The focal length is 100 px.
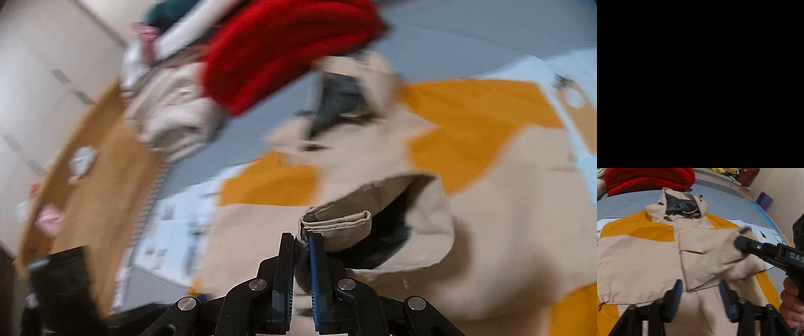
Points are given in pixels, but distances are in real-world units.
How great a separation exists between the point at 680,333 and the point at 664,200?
1.505ft

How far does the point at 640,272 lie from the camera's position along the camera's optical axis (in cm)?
19.3

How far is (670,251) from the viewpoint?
0.837 ft

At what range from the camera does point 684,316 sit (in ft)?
0.57

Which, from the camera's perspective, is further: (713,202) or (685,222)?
(713,202)

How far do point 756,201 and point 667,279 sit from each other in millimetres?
1394

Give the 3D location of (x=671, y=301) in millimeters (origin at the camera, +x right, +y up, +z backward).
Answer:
(-25, -42, -74)

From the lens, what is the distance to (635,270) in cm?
18.9

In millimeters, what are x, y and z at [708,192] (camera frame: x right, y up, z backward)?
(58, 467, -665)

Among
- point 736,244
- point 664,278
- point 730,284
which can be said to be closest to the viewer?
point 736,244

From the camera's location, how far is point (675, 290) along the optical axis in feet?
0.30

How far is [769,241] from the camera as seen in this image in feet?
1.77

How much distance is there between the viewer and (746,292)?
0.848 ft

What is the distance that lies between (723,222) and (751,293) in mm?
318

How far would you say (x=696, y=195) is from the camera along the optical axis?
0.56m

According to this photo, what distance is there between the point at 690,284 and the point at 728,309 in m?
0.15

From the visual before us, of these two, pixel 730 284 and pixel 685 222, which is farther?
pixel 685 222

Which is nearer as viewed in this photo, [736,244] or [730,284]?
[736,244]

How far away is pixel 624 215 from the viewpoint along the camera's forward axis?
28.9cm

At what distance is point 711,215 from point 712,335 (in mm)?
439

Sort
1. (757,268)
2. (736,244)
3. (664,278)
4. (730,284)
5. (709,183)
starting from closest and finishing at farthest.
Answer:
(736,244) → (664,278) → (730,284) → (757,268) → (709,183)

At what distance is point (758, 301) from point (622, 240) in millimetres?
442

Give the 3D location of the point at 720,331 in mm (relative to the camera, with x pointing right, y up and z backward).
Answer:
(47, -183, -170)
